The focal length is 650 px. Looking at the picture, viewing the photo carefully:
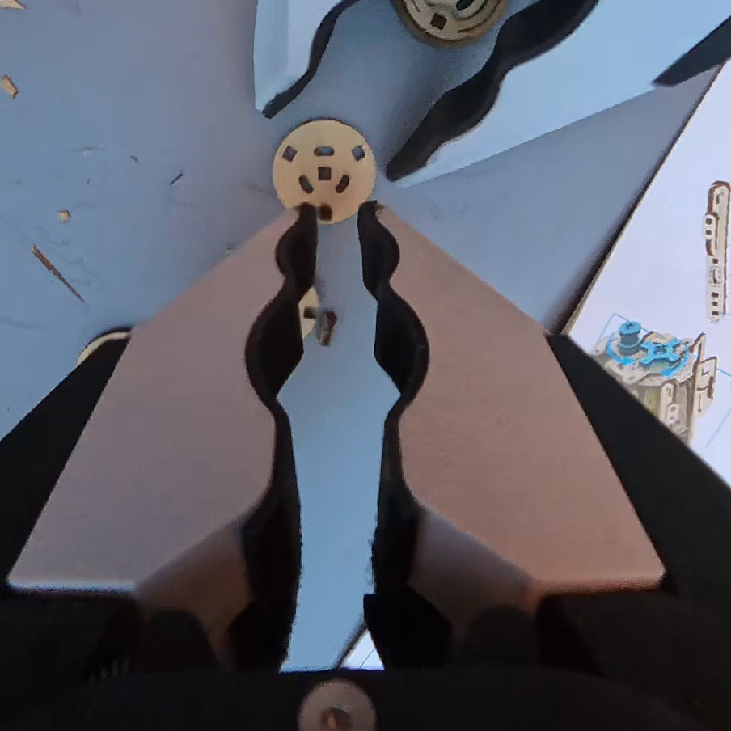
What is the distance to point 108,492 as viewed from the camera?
0.246ft

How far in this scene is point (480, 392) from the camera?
8.8 centimetres

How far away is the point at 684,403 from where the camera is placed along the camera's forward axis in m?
0.200

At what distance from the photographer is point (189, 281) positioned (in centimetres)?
16.5

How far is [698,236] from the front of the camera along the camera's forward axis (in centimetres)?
18.1

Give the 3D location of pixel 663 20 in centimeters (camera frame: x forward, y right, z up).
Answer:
(10.0, 4.9, 5.7)

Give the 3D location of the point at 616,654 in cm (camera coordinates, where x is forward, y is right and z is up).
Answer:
(6.3, 2.2, -2.5)

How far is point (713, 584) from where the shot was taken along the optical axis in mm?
69

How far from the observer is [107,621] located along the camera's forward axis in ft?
0.213

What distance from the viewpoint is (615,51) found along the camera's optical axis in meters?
0.106

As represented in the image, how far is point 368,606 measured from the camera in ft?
0.718

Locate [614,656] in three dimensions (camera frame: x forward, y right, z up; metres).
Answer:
(0.063, 0.022, -0.025)
